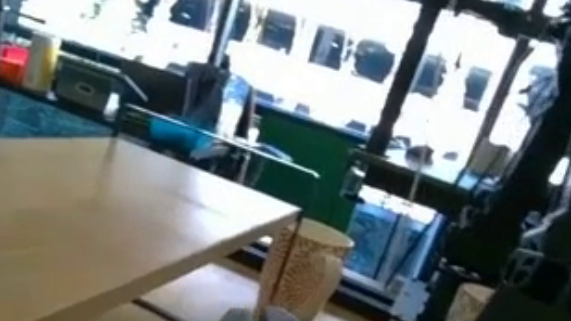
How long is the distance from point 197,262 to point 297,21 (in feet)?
9.484

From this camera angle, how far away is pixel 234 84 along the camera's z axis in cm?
250.3

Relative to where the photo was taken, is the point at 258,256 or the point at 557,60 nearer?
the point at 557,60

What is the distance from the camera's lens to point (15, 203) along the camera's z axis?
0.982 ft

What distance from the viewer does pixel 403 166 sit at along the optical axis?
130.6 centimetres

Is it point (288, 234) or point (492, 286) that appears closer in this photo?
point (288, 234)

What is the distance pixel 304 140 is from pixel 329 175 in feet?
0.655

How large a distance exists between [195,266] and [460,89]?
100.30 inches

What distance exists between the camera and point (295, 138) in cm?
256.5

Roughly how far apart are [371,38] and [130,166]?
2.695m

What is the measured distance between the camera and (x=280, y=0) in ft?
10.269

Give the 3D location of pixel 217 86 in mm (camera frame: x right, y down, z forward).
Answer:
(-279, -295, 2445)

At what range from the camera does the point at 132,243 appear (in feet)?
0.982

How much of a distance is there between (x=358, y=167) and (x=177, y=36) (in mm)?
2134

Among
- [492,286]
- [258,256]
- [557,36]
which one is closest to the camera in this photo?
[557,36]

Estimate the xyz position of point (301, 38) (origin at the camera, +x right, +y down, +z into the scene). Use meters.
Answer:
(0.064, -0.603, 3.118)

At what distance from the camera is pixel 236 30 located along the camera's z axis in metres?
3.180

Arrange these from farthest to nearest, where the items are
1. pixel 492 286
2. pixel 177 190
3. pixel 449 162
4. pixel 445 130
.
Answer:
1. pixel 445 130
2. pixel 449 162
3. pixel 492 286
4. pixel 177 190

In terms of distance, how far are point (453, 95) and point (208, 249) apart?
8.311ft

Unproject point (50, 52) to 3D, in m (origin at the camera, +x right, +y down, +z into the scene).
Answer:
(-0.792, -0.365, 1.980)

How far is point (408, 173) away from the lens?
4.242ft

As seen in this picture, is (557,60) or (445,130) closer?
(557,60)

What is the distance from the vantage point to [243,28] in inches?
124.80
